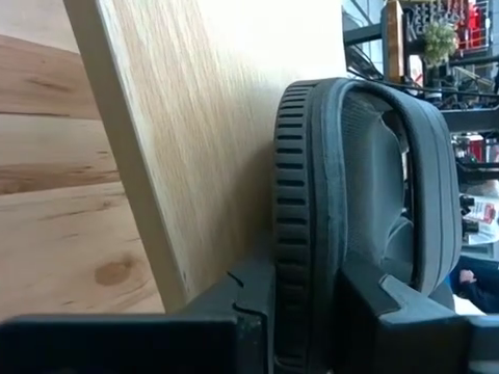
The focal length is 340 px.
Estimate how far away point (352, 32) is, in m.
1.634
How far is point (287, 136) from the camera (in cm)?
9.6
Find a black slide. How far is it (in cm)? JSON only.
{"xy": [342, 213], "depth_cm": 8.5}
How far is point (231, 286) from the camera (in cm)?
7.0
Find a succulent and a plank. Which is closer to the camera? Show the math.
Succulent: pixel (441, 37), depth: about 150.5 cm
Plank: pixel (193, 61), depth: about 10.6 cm
Compare the depths: 10.6 < 150.5
Closer: plank
